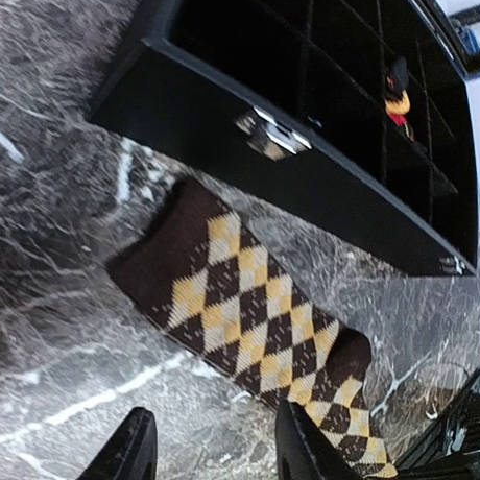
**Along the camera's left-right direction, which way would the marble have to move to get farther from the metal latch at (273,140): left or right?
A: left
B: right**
A

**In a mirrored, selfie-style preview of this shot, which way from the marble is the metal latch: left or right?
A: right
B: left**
B

